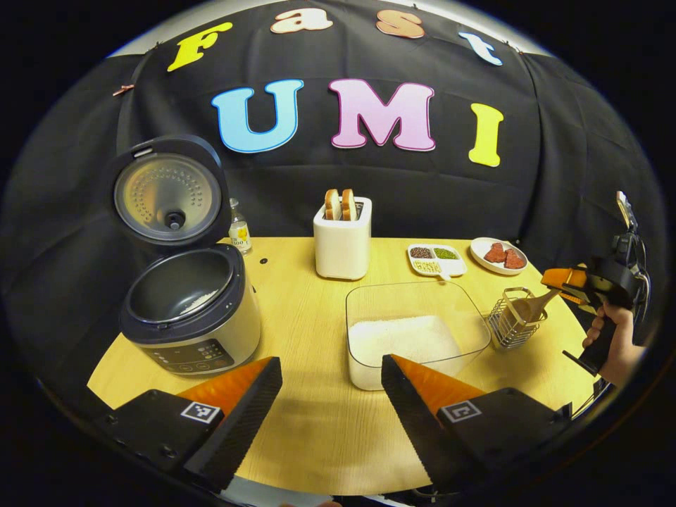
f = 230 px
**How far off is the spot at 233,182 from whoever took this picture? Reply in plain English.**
Seen from the camera, the spot at 233,182 lies at a depth of 0.716 m.

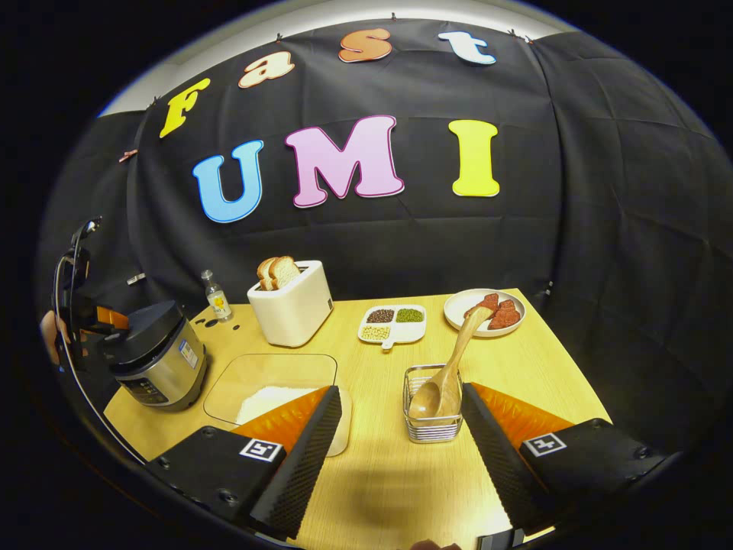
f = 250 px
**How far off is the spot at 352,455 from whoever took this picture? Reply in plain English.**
Seen from the camera, the spot at 352,455 lies at a depth of 0.252 m.

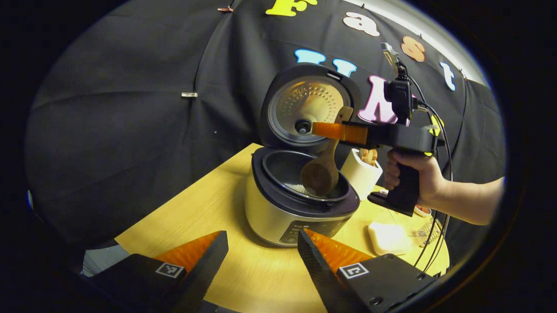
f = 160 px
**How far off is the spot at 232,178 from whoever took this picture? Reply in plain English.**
Seen from the camera, the spot at 232,178 lies at a depth of 0.484 m.

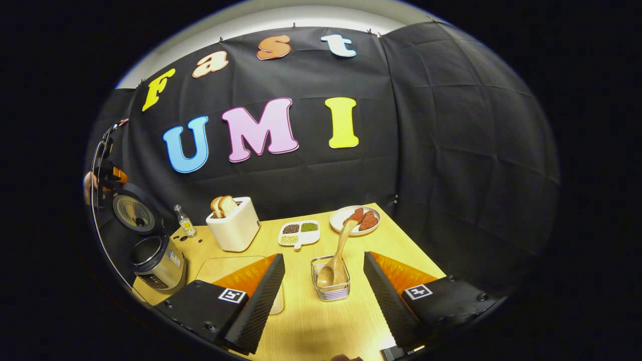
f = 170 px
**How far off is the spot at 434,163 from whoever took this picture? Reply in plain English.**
Seen from the camera, the spot at 434,163 lies at a depth of 0.695 m.

